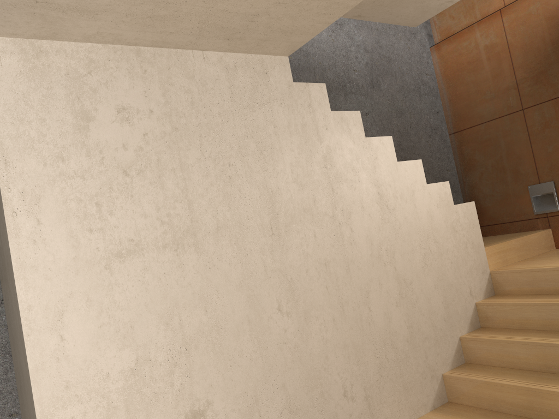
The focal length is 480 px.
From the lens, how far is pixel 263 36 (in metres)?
2.56

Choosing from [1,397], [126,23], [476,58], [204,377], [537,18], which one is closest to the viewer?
[126,23]

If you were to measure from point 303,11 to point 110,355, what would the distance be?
1831 mm

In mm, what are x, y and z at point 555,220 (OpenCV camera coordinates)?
(2383, 97, 4180)

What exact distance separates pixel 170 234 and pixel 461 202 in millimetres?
3488

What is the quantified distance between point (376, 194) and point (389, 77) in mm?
1911

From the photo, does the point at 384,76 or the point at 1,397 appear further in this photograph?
the point at 384,76

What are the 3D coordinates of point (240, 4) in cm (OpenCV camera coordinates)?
(-18, -92, 217)

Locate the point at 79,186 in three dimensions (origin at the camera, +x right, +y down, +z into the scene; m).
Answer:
(-0.88, -0.10, 2.13)

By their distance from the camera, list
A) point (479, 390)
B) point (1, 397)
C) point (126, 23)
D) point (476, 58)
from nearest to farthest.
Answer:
point (126, 23) → point (1, 397) → point (479, 390) → point (476, 58)

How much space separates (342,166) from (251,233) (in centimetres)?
79

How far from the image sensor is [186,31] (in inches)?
92.0

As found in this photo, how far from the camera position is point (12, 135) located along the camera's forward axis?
6.63ft

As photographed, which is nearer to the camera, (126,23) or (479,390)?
(126,23)

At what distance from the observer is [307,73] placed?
4036mm

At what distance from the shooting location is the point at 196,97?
2522 mm

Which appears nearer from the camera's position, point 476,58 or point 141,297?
point 141,297

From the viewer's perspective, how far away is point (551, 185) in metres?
4.16

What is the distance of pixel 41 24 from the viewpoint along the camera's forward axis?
79.6 inches

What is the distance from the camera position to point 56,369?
1973mm

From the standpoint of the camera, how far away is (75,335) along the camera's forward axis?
6.66ft

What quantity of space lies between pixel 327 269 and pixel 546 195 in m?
2.58

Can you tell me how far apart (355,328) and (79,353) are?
1529mm
